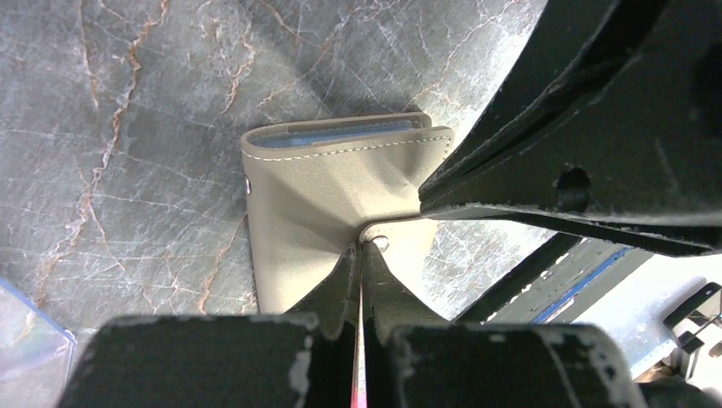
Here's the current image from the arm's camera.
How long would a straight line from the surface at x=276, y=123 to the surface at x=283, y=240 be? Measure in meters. Straight line: 0.043 m.
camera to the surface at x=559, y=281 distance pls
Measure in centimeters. Maybe 29.0 cm.
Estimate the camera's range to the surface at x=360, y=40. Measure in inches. 4.8 in, roughly.
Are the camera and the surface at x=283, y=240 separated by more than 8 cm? yes
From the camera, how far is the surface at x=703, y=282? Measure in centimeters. I'd say 45.8 cm.
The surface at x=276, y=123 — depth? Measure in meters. 0.126 m, roughly.
